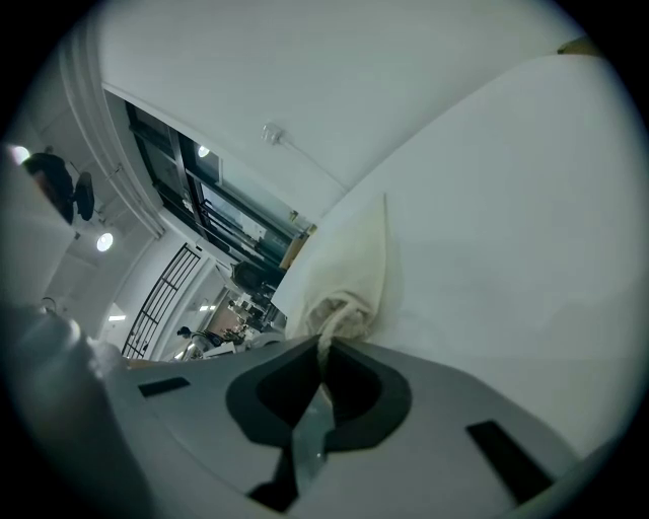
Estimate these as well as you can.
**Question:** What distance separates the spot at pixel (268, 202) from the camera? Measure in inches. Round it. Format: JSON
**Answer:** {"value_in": 64}

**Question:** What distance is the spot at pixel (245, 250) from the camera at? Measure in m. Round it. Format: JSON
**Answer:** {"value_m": 3.20}

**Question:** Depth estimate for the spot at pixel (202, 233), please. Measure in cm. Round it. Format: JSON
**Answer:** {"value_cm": 334}

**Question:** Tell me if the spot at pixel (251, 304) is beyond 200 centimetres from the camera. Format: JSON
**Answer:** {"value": true}

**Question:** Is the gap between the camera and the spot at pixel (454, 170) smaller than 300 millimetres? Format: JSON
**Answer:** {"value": true}

